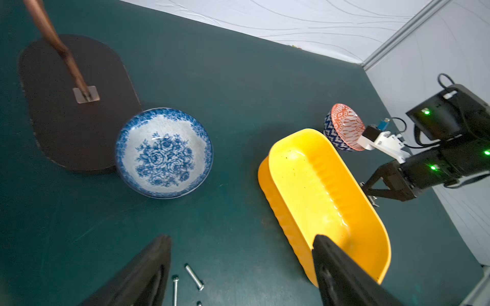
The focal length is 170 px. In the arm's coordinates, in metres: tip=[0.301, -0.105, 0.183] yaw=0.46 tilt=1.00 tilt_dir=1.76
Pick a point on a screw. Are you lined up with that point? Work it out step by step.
Screw: at (198, 282)
Going straight down, the gripper lands at: (194, 244)
Offset right in the image ≈ 0.009 m
Offset up in the image ≈ -0.040 m
Image right, in the arm's axes = (cos(yaw), sin(yaw)) = (cos(0.46), sin(0.46)) = (0.896, 0.444)
Image up, in the arm's axes = (-sin(yaw), cos(yaw)) = (-0.444, 0.896)
Move = offset right · image right + offset up · image up = 0.009 · (0.896, 0.444) + (-0.040) · (-0.444, 0.896) = (0.026, -0.032) m
New position = tip + move = (0.301, -0.105) + (0.026, -0.032) = (0.327, -0.137) m
Distance to move = √(0.026² + (-0.032)²) = 0.041 m
Lined up (within 0.02 m)? 0.041 ≥ 0.02, so no
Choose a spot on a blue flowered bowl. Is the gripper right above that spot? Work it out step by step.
Blue flowered bowl: at (164, 147)
Going straight down, the gripper lands at: (194, 244)
Offset right in the image ≈ -0.061 m
Offset up in the image ≈ 0.123 m
Image right, in the arm's axes = (cos(yaw), sin(yaw)) = (cos(0.46), sin(0.46)) = (0.896, 0.444)
Image up, in the arm's axes = (-sin(yaw), cos(yaw)) = (-0.444, 0.896)
Move = offset right · image right + offset up · image up = -0.061 · (0.896, 0.444) + 0.123 · (-0.444, 0.896) = (-0.109, 0.083) m
New position = tip + move = (0.301, -0.105) + (-0.109, 0.083) = (0.192, -0.022) m
Distance to move = √((-0.109)² + 0.083²) = 0.137 m
Lined up (within 0.02 m)? 0.137 ≥ 0.02, so no
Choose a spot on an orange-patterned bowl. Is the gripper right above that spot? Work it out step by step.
Orange-patterned bowl: at (344, 128)
Going straight down, the gripper lands at: (194, 244)
Offset right in the image ≈ 0.342 m
Offset up in the image ≈ 0.244 m
Image right, in the arm's axes = (cos(yaw), sin(yaw)) = (cos(0.46), sin(0.46)) = (0.896, 0.444)
Image up, in the arm's axes = (-sin(yaw), cos(yaw)) = (-0.444, 0.896)
Move = offset right · image right + offset up · image up = 0.342 · (0.896, 0.444) + 0.244 · (-0.444, 0.896) = (0.198, 0.370) m
New position = tip + move = (0.301, -0.105) + (0.198, 0.370) = (0.499, 0.265) m
Distance to move = √(0.198² + 0.370²) = 0.420 m
Lined up (within 0.02 m)? 0.420 ≥ 0.02, so no
